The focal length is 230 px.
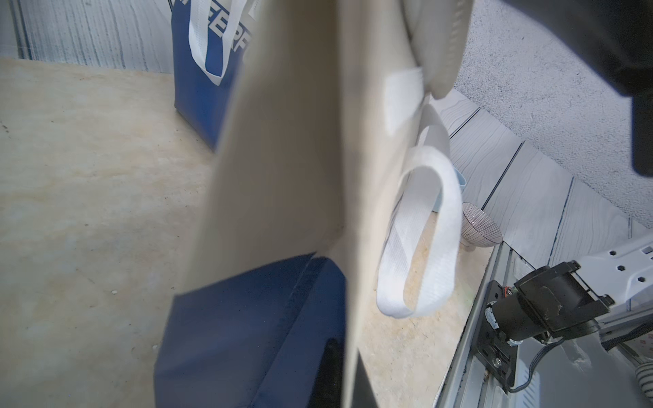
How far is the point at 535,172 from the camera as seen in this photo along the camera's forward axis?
0.566 m

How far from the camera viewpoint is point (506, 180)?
0.603m

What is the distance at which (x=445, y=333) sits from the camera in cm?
35.1

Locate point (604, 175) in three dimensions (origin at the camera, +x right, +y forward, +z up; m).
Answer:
(0.584, 0.497, 0.086)

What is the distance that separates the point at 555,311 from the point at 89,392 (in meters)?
0.500

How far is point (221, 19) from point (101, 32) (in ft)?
0.882

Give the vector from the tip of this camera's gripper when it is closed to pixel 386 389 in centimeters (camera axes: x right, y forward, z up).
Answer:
(5.8, 16.6, -13.4)

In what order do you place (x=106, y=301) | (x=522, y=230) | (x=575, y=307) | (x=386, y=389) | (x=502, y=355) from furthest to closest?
(x=522, y=230) → (x=502, y=355) → (x=575, y=307) → (x=386, y=389) → (x=106, y=301)

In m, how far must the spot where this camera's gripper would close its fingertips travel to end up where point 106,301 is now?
0.224

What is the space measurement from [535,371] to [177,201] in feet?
1.967

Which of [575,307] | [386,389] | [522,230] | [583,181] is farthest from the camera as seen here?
[522,230]

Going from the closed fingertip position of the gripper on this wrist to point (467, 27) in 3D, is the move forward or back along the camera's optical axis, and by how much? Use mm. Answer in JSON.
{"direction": "back", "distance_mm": 34}

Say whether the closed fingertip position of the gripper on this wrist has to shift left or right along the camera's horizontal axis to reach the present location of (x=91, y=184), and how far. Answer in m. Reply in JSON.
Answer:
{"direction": "left", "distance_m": 0.268}

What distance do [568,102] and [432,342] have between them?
56.2 centimetres

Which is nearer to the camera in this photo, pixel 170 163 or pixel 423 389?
pixel 423 389

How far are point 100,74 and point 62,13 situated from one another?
0.238ft

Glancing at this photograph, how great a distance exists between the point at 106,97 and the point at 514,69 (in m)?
0.783

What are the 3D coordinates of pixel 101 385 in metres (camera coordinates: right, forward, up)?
(-0.174, 0.169, -0.116)

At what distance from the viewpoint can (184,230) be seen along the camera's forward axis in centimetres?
26.6

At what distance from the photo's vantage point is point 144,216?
25.5 cm

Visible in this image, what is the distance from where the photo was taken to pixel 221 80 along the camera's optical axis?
281mm

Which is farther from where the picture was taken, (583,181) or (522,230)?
(522,230)

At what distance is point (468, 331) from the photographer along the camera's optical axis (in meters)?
0.369

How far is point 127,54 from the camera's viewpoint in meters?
0.396

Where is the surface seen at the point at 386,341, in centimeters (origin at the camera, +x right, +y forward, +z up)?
(6.7, 29.9, -15.2)

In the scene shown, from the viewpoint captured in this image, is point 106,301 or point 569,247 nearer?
point 106,301

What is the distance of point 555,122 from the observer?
20.28 inches
